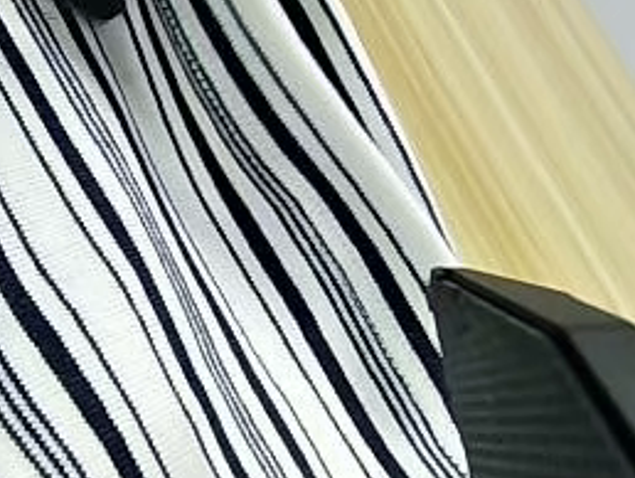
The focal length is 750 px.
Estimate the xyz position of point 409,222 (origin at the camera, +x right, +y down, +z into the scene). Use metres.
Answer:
(0.019, -0.003, 0.164)

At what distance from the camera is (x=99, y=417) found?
4.44 inches

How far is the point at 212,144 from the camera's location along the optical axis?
0.161m

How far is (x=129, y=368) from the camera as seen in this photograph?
12.1 cm

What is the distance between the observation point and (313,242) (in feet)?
0.540

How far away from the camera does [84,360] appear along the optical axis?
116 millimetres

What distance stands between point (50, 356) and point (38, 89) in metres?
0.052

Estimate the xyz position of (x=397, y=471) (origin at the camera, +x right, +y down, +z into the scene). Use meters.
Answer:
(0.016, 0.049, 0.160)

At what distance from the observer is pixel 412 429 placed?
164 mm

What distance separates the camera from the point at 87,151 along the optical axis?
136mm

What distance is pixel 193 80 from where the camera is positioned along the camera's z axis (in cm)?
15.8

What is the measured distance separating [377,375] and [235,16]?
82mm

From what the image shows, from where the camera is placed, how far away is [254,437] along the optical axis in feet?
0.451

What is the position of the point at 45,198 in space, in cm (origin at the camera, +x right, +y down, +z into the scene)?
(-4.7, -0.7, 12.4)
